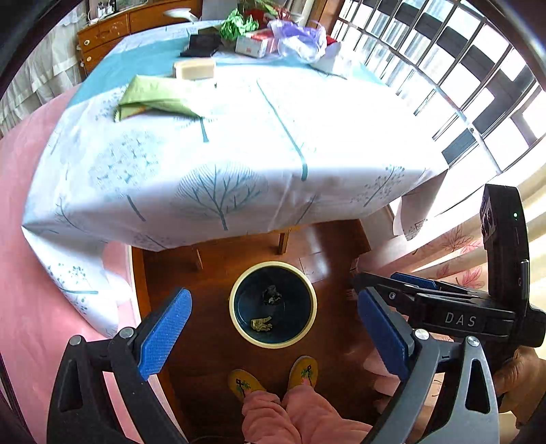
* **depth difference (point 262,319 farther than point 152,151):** 545 mm
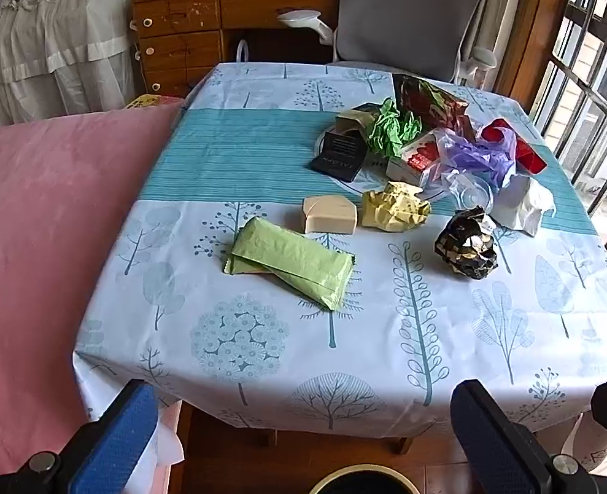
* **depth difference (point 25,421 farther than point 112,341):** 51 mm
